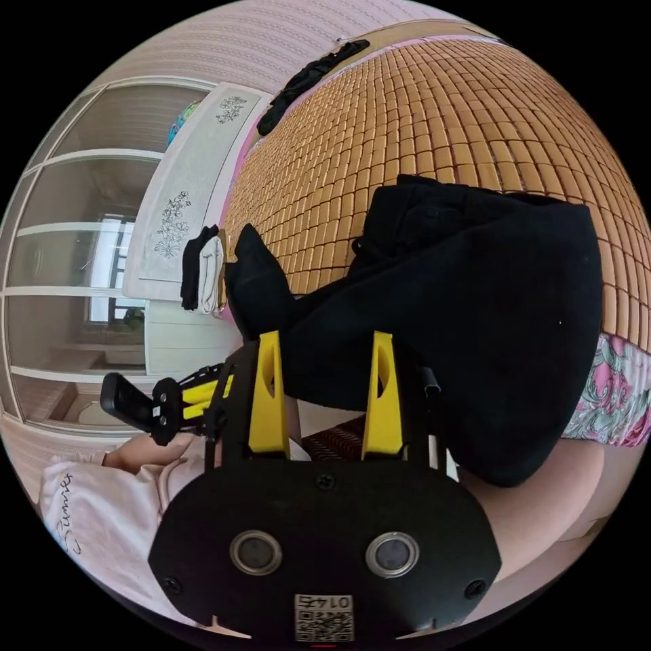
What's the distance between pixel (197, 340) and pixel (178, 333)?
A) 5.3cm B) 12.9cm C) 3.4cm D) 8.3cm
B) 12.9cm
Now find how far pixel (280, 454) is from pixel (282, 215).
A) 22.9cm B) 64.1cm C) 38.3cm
C) 38.3cm
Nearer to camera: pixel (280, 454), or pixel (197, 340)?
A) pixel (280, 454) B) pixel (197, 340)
A) pixel (280, 454)
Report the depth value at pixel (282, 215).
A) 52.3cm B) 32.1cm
B) 32.1cm
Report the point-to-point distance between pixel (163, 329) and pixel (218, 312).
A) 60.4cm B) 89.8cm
A) 60.4cm
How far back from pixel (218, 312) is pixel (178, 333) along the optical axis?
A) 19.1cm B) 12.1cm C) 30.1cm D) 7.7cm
C) 30.1cm
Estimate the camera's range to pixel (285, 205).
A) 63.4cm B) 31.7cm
B) 31.7cm
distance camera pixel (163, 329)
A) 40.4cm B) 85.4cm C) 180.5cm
B) 85.4cm
